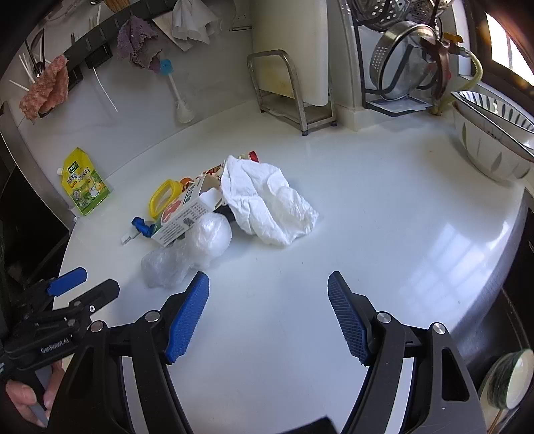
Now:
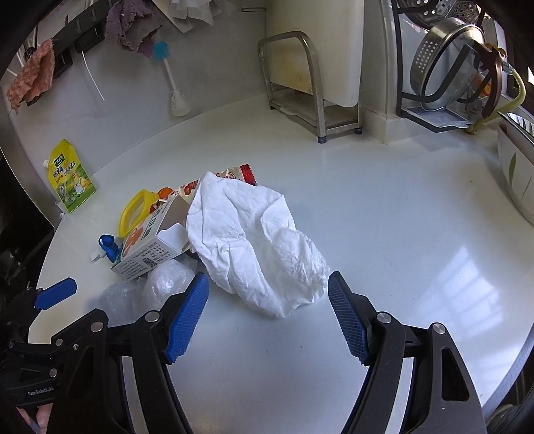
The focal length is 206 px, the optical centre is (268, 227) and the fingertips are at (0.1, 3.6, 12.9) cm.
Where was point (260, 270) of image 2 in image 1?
[269, 214]
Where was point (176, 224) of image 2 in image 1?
[212, 188]
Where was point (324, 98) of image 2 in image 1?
[303, 101]
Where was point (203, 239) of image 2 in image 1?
[232, 196]
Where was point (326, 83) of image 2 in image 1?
[303, 89]
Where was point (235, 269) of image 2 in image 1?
[254, 213]
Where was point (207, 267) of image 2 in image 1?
[234, 215]
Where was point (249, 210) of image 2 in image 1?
[259, 178]
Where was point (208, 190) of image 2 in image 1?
[232, 166]
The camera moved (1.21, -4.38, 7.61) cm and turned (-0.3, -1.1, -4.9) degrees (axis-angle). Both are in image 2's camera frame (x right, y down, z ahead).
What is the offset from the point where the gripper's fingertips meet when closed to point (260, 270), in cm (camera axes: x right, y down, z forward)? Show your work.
Same point in image 1: (269, 214)
Lens distortion: small
Without the rotation = (269, 214) rotated by (0.3, 1.1, 4.9) degrees = (274, 213)
Disparity in y = 213 - 270 = -57 px
Pixels from centre = 213 - 227 = -14 px
Depth = (focal length * move down - pixels from centre * move ahead) / disparity = (206 * (-4.38) - (-14) * 7.61) / (-57) = (-902.28 - (-106.54)) / (-57) = -795.74 / (-57) = 14.0 cm
Right of the camera = (x - centre x) * depth / focal length = (260 - 268) * 14.0 / 206 = -0.5 cm
Down from the camera = (y - centre y) * depth / focal length = (270 - 227) * 14.0 / 206 = 2.9 cm
From the fingertips = (right, down, depth) - fingertips = (-0.5, 2.9, 14.0) - (0.1, 3.6, 12.9) = (-0.6, -0.7, 1.1) cm
Between the fingers? maybe
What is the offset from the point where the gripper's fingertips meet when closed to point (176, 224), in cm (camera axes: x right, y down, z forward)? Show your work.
Same point in image 1: (212, 188)
Lens distortion: too large to triangulate
Depth by eye ~ 12.9 cm
Right of the camera ~ -6.2 cm
Down from the camera ~ -0.2 cm
From the fingertips = (right, down, depth) - fingertips = (-6.2, -0.2, 12.9) - (0.1, 3.6, 12.9) = (-6.3, -3.8, 0.0) cm
Between the fingers? no
